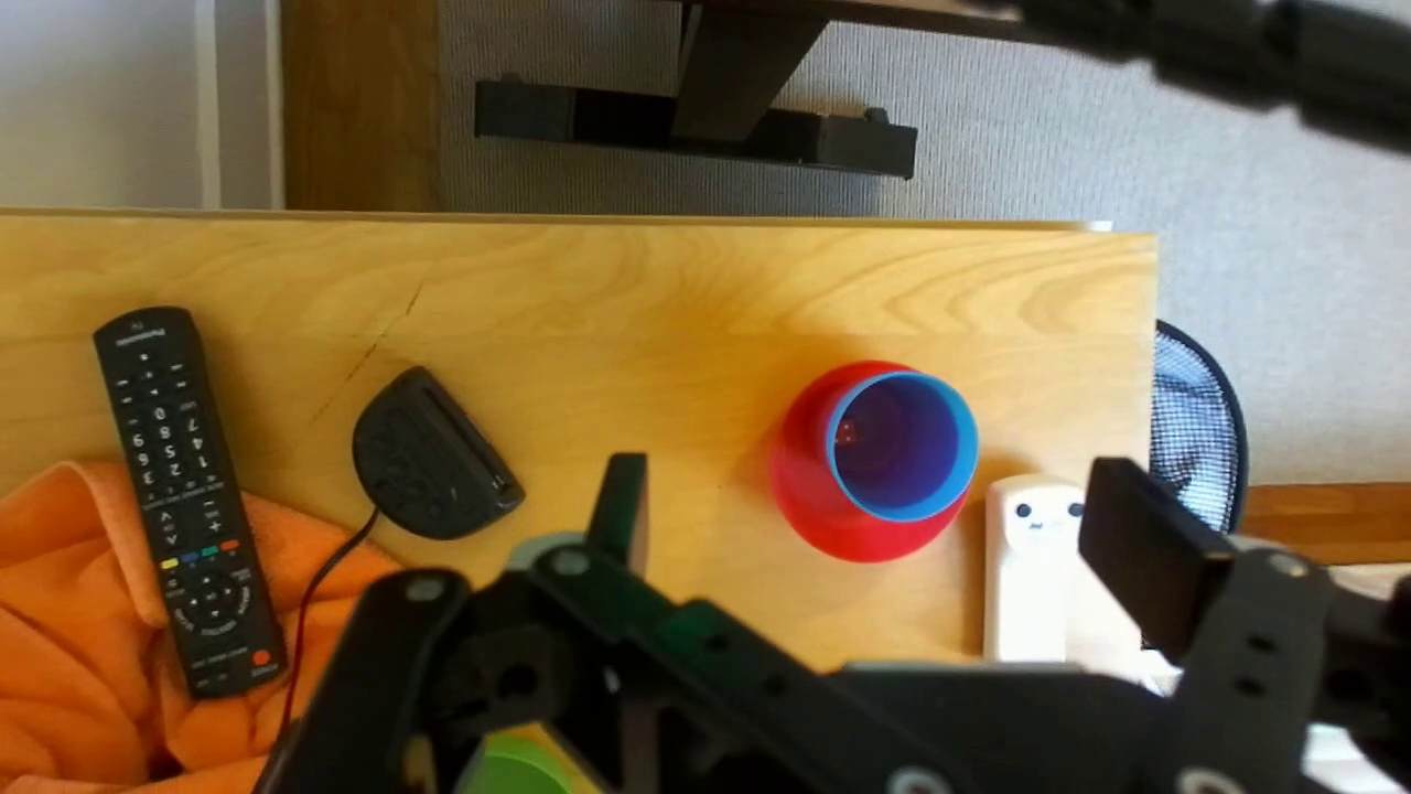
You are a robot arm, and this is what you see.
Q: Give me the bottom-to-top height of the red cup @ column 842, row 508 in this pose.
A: 0.107 meters
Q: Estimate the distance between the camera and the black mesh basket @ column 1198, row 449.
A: 0.903 meters
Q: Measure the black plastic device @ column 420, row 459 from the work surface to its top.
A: 0.044 meters
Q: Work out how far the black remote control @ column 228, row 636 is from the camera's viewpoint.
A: 0.430 meters
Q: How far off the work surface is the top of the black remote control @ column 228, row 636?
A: 0.058 meters
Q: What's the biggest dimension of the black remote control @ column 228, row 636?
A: 0.214 meters
